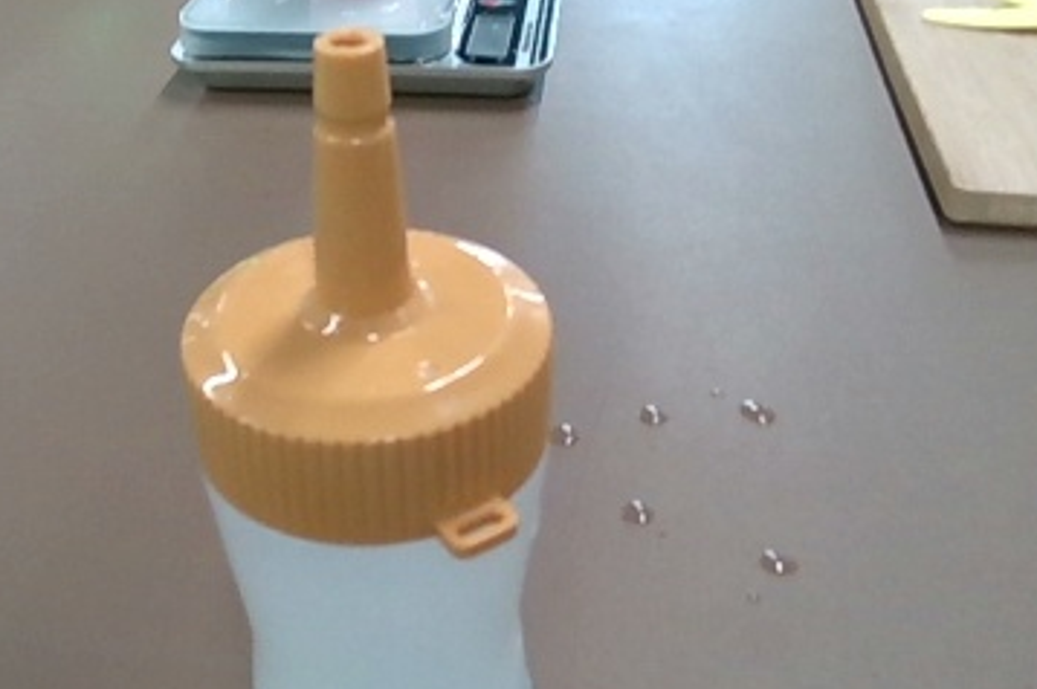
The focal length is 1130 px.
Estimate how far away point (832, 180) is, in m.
0.51
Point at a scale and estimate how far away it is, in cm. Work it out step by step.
Location: (464, 36)
Edges: (182, 12), (555, 24)
Size in pixels = √((555 − 182)² + (24 − 12)²) = 373 px
Physical size ≈ 20.4 cm
Distance = focal length × physical size / size in pixels = 1130 × 20.4 / 373 = 61.8 cm
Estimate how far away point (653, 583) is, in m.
0.33
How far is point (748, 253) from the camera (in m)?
0.46
